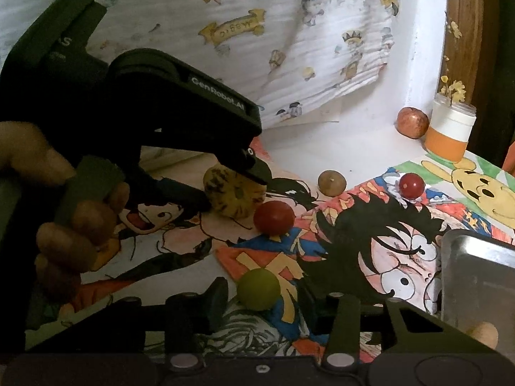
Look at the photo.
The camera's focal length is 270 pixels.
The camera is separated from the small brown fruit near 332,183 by 252 millimetres.
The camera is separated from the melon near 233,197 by 206 millimetres.
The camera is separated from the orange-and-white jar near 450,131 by 336 millimetres.
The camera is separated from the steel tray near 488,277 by 173 millimetres.
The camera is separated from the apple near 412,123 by 414 millimetres.
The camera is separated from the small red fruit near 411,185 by 257 millimetres.
